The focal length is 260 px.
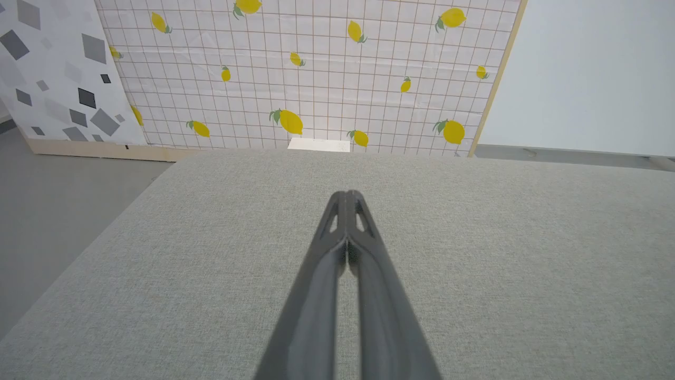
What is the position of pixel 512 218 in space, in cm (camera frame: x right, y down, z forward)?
(21.3, 4.5, 30.5)

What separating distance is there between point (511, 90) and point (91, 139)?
1724 millimetres

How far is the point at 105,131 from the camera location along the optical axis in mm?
984

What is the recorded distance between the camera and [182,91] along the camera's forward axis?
87.8 centimetres

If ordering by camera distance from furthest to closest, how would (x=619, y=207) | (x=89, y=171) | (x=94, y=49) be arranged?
(x=89, y=171)
(x=94, y=49)
(x=619, y=207)

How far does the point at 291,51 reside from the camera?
79.6 centimetres

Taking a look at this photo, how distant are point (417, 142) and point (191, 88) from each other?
82.5 cm

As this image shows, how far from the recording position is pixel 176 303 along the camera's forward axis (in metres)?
0.213

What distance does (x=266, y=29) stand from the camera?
2.498 feet

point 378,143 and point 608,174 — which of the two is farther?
point 378,143

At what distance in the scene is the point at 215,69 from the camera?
83.2 cm

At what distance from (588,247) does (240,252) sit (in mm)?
375

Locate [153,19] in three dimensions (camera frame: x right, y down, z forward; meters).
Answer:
(-0.549, -0.488, 0.745)

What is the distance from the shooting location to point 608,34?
88.2 cm

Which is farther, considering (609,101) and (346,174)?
(609,101)

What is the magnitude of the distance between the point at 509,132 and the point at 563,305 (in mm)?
1114

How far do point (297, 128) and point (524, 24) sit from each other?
0.890 metres

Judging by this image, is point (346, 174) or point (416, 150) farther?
point (416, 150)

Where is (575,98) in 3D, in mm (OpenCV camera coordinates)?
(996, -343, 1024)

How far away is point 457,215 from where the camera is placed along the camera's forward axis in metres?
0.306

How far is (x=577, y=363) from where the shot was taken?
179 mm

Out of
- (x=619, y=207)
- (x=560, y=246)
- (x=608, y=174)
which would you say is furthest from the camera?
(x=608, y=174)

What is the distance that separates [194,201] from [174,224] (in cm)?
4.3
